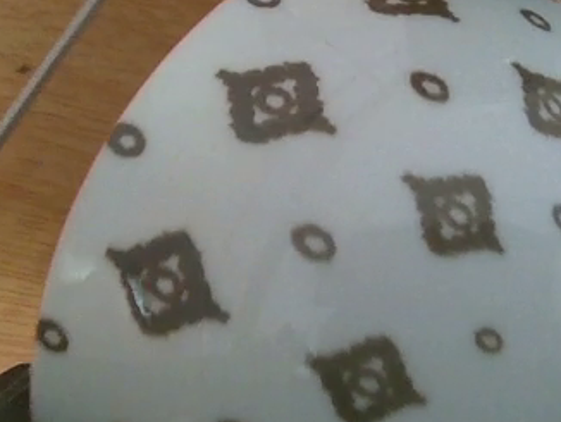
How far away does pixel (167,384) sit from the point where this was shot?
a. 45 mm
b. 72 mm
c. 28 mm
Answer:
b
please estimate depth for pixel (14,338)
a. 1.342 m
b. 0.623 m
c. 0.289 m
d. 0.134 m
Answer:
d
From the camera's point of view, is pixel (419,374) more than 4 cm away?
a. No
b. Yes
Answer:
b
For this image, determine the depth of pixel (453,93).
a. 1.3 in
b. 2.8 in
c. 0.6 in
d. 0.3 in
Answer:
b
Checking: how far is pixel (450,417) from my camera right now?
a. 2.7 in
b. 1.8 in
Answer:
a
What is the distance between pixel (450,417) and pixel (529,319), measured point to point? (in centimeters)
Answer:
1.3 cm
